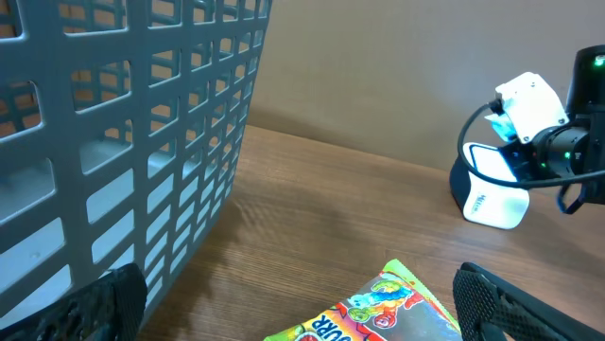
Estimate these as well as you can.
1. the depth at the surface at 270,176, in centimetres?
47.8 cm
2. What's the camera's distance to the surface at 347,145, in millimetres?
627 mm
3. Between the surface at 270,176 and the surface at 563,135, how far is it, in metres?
0.363 m
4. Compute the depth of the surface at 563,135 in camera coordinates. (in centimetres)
31.4 cm
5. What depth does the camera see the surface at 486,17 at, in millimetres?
492 mm
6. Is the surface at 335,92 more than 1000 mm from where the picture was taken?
no
